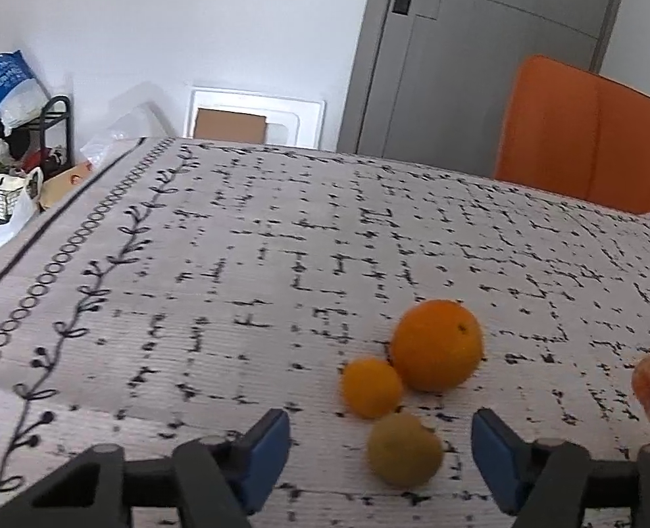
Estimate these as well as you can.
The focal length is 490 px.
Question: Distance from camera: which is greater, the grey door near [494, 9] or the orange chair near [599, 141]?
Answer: The grey door.

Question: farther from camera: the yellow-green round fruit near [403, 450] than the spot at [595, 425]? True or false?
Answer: False.

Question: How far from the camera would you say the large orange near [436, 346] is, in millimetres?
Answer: Roughly 195 mm.

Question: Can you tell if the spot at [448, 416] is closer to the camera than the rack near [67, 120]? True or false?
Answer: True.

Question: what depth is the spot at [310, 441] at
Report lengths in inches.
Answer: Roughly 7.0 in.

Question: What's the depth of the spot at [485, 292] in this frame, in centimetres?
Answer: Roughly 28.4 cm.

